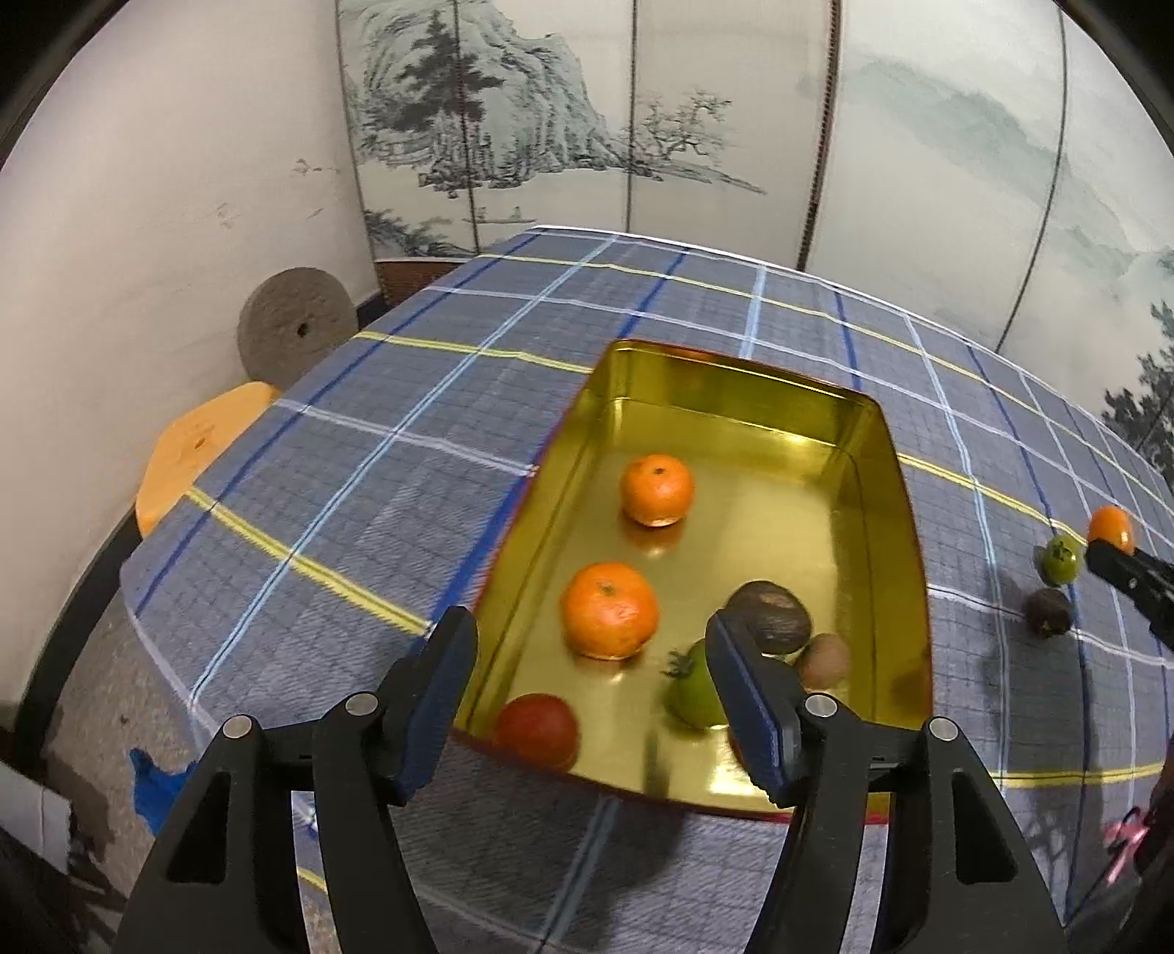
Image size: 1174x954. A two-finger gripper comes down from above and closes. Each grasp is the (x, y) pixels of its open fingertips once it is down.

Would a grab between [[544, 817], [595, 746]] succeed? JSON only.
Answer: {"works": true}

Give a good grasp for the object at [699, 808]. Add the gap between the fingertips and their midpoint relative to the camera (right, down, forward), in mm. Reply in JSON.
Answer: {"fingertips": [[605, 829], [627, 763]], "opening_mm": 26, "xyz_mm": [10, 105, 133]}

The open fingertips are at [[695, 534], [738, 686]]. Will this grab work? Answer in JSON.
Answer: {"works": false, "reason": "misses"}

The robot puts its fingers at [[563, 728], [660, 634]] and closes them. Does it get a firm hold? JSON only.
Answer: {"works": false, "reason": "finger_hits_object"}

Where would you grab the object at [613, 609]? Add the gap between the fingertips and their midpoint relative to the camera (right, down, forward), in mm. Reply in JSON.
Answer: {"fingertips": [[564, 673], [656, 587]], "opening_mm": 58, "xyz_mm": [11, 57, 187]}

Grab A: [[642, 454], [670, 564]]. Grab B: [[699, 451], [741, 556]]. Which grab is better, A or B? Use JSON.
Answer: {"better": "A", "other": "misses"}

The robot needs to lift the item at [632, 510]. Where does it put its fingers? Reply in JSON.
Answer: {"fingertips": [[600, 494], [709, 513]]}

